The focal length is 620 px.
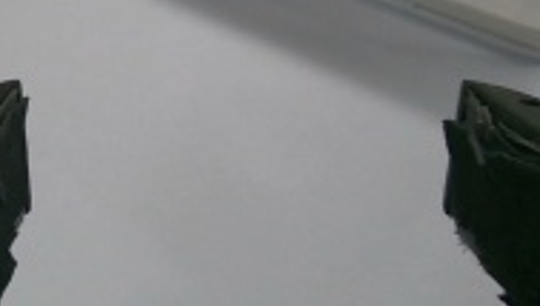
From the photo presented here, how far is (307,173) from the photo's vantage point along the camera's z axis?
0.772ft

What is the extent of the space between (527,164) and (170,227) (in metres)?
0.160

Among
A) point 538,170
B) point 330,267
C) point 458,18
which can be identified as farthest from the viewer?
point 458,18

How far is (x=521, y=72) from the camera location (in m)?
0.252

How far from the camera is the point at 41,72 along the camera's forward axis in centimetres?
27.2

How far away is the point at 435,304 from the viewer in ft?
0.681

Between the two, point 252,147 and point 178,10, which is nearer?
point 252,147

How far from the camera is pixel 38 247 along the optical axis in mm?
226

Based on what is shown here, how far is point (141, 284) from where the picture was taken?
0.710 ft

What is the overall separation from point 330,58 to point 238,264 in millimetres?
97

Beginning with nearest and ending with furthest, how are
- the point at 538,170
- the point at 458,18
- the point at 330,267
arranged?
the point at 538,170
the point at 330,267
the point at 458,18

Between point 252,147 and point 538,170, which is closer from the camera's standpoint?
point 538,170

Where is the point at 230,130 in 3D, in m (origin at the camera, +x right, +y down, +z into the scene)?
(-0.017, -0.009, 0.248)

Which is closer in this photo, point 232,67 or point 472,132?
point 472,132

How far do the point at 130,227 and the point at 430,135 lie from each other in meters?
0.116

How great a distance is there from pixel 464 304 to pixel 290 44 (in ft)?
0.405

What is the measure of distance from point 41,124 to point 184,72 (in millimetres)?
65

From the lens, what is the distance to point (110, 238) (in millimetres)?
226

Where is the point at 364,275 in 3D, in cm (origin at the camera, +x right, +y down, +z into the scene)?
(3.0, 3.9, 21.4)

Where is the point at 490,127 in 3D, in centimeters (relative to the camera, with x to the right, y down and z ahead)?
(3.0, -0.4, 9.2)

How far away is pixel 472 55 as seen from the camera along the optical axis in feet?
0.849

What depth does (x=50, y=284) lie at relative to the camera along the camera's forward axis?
0.218 meters

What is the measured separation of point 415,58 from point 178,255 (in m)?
0.124
